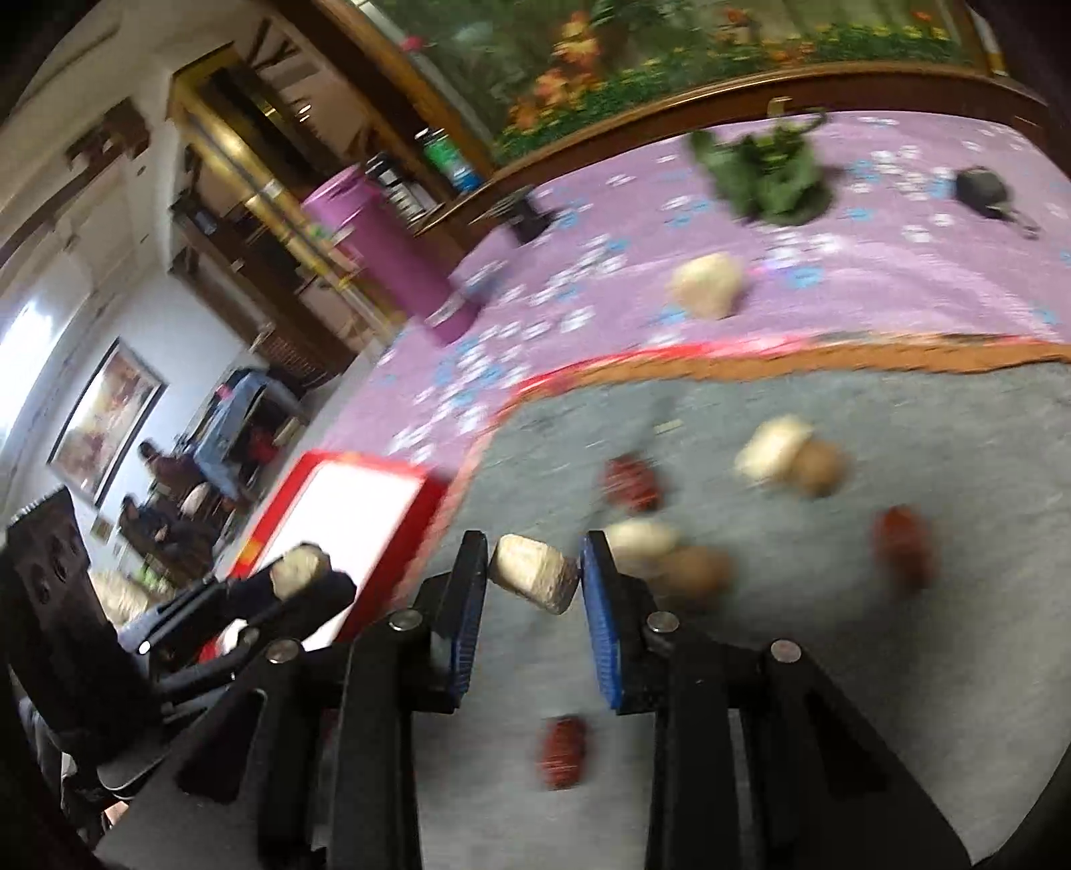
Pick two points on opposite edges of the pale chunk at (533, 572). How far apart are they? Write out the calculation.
Real span ≈ 1.6 cm
Opposite edges: (521, 597), (548, 544)
Span in pixels = √((548 - 521)² + (597 - 544)²) = 59 px
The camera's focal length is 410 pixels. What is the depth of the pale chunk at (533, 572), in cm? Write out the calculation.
Distance = focal length × real span / span in pixels = 410 × 1.6 / 59 = 11.1 cm
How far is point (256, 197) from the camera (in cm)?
164.6
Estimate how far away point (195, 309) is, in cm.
352.4
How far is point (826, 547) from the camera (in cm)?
12.0
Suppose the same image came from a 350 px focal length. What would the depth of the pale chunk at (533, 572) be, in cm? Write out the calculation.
Distance = focal length × real span / span in pixels = 350 × 1.6 / 59 = 9.5 cm
